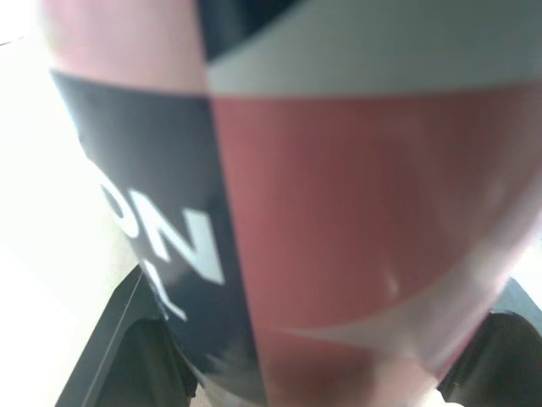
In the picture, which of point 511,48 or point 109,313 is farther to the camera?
point 109,313

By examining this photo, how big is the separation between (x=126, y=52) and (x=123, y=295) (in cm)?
4.5

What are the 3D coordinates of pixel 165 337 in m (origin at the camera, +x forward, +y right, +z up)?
(0.065, -0.021, -0.027)

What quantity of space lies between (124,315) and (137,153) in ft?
0.106

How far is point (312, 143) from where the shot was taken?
0.136 ft

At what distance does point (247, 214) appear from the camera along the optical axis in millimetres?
47

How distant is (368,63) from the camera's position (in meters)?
0.038

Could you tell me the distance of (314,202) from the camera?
4.5 centimetres

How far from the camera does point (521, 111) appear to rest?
0.136 feet

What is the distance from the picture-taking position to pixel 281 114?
40mm

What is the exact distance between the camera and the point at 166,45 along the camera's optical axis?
39 millimetres

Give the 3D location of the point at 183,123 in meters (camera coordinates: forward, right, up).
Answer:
(0.043, -0.011, 0.010)

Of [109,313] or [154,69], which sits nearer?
[154,69]

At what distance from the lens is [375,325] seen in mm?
57

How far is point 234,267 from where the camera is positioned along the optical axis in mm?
53

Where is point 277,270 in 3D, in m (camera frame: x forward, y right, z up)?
(0.051, 0.001, -0.010)

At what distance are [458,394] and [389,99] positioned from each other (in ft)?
0.207
